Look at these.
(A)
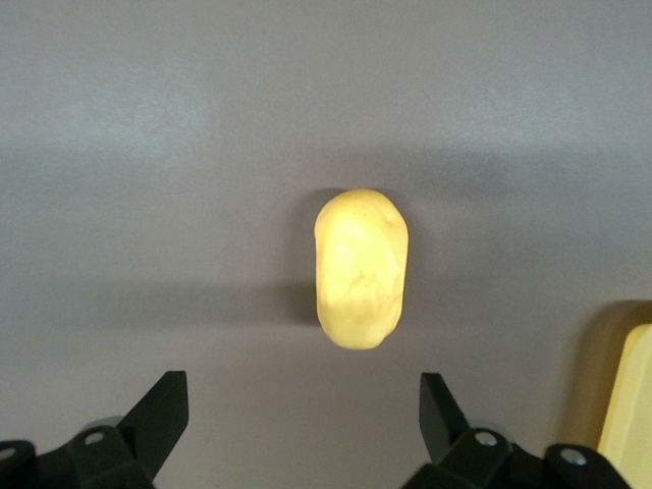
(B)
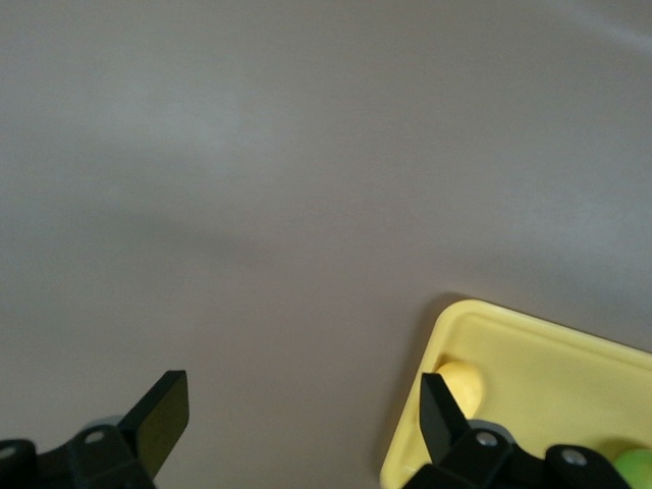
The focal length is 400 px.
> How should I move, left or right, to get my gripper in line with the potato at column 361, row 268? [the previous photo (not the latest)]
Relative to the end effector, the potato at column 361, row 268 falls on the right.
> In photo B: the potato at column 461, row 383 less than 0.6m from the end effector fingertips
Yes.
